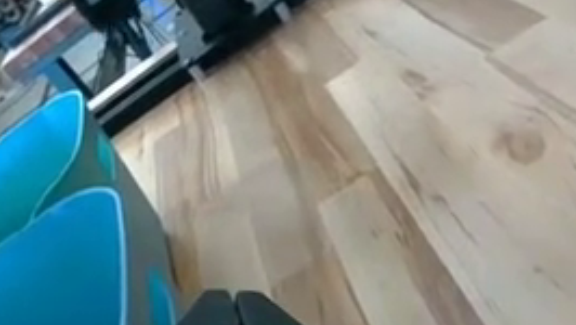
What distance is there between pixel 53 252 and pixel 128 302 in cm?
12.8

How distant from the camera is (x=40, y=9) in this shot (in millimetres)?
2056

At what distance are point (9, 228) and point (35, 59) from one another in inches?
56.76

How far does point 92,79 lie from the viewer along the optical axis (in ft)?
6.520

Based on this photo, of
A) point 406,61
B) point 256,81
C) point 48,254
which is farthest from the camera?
point 256,81

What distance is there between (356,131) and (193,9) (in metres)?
0.345

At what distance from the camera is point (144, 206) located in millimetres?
509

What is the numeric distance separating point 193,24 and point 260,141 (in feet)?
0.943

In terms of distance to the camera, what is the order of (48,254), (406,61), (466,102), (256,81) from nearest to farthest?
1. (48,254)
2. (466,102)
3. (406,61)
4. (256,81)

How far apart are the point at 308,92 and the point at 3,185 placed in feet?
0.868

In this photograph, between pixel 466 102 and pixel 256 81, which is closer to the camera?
pixel 466 102

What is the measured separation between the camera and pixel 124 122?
81.4 cm

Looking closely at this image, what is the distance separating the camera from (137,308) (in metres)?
0.249

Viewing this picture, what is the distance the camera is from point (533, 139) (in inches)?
15.78

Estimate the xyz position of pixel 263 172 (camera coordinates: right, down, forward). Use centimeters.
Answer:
(-2.1, 0.8, 54.3)

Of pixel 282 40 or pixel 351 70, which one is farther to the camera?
pixel 282 40

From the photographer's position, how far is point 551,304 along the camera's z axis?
1.021ft

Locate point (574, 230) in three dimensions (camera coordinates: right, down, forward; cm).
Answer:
(12.7, 3.1, 33.6)

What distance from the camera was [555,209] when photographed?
35.2cm

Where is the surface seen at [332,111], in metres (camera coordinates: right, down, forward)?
(0.031, -0.039, 0.557)

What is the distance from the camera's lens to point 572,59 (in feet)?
1.433

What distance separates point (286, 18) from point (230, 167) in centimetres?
25.7

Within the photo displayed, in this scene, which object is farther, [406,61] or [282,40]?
[282,40]
